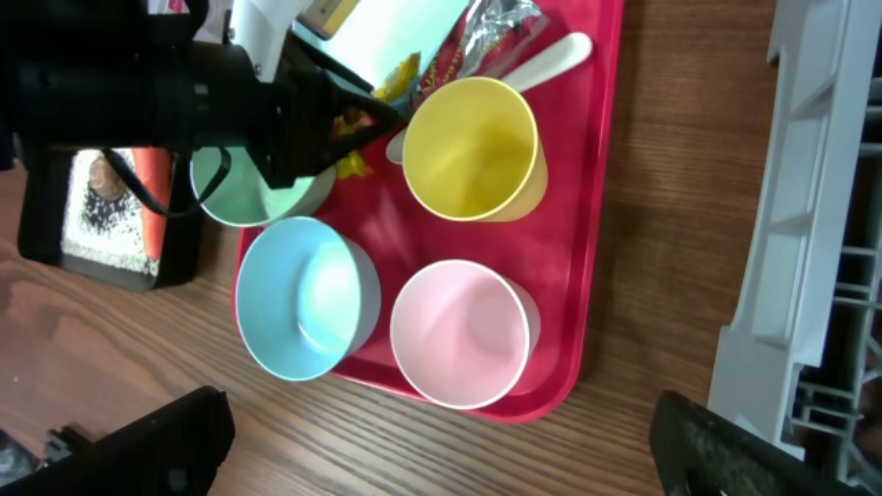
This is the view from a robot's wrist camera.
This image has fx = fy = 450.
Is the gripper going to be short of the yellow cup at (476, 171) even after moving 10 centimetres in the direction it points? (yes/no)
yes

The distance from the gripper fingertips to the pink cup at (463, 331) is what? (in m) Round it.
Right now, the pink cup at (463, 331) is 0.21 metres from the gripper tips.

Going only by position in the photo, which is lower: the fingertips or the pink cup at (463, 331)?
In the photo, the fingertips appear lower than the pink cup at (463, 331).

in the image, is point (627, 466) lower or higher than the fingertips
Point (627, 466) is lower in the image.

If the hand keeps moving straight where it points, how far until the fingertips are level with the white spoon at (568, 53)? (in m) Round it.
The white spoon at (568, 53) lies ahead of the gripper tips, along the gripper axis, by 0.24 metres.

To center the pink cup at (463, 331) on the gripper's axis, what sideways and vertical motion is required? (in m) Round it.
Aligning the claw with the pink cup at (463, 331) in gripper coordinates takes 0.02 metres to the right and 0.11 metres down.

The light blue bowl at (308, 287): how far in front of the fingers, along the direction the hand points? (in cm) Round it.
To be level with the light blue bowl at (308, 287), the gripper must still advance 26 centimetres.

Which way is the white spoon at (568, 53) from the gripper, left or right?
With respect to the fingers, the white spoon at (568, 53) is located on the right.

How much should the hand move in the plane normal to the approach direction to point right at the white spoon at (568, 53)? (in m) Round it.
To center the white spoon at (568, 53) on the tool axis, the gripper moves 0.08 metres to the right and 0.07 metres up.

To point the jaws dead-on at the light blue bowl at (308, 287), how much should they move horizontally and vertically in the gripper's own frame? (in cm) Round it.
In the end effector's frame, pointing the fingers straight at the light blue bowl at (308, 287) calls for a shift of 11 centimetres to the left and 12 centimetres down.

